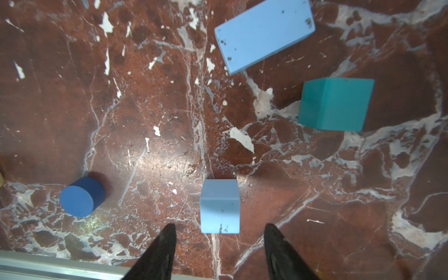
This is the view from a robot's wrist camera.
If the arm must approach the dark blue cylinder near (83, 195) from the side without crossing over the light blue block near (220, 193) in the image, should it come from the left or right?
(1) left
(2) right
1
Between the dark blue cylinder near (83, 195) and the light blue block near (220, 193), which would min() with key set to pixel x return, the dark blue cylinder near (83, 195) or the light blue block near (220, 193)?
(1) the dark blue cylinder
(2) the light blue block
1
